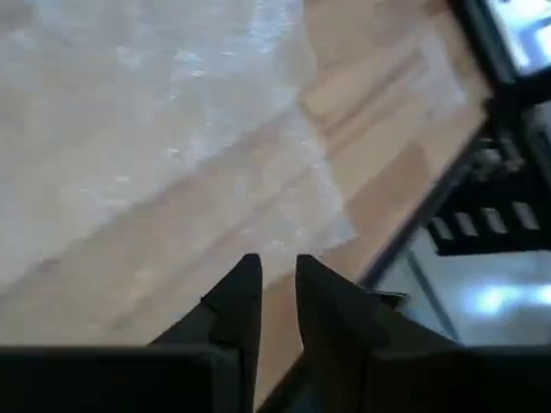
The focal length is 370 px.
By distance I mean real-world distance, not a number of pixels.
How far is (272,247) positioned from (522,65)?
49.7 centimetres

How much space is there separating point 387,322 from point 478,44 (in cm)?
54.9

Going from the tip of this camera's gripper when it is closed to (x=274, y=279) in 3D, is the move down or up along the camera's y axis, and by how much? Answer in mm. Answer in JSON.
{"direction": "down", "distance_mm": 28}

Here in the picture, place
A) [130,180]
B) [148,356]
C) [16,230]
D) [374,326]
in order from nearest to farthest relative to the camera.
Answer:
1. [148,356]
2. [374,326]
3. [16,230]
4. [130,180]

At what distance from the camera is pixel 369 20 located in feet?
1.232

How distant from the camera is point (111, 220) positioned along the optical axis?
7.46 inches

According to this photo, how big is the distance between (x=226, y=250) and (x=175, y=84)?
0.109 m

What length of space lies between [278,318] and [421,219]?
0.638 feet

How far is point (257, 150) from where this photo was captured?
258 millimetres

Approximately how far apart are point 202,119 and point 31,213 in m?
0.114

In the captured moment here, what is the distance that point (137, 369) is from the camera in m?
0.033

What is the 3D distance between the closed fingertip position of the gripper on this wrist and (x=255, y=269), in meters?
0.018

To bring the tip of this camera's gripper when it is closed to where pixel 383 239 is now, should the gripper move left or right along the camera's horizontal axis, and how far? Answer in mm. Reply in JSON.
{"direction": "right", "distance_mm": 90}

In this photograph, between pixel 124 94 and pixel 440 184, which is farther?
pixel 440 184

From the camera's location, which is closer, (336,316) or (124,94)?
(336,316)

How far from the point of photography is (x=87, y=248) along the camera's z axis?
17.9 centimetres

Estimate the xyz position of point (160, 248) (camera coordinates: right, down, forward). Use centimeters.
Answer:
(-6.5, 2.3, 20.3)

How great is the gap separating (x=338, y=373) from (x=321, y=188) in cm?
22.4

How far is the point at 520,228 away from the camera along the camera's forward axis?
1.906ft

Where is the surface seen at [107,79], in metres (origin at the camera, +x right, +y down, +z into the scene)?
(-0.094, -0.071, 0.202)

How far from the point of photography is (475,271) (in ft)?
6.843

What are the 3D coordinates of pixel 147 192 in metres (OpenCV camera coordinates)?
(-0.072, -0.008, 0.204)

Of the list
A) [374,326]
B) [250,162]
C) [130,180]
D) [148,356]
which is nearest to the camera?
[148,356]

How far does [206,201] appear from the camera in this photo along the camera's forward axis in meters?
0.227

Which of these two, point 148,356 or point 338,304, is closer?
point 148,356

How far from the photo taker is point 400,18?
41.4 cm

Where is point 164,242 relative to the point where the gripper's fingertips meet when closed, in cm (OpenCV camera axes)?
(-6.4, 0.0, 9.5)
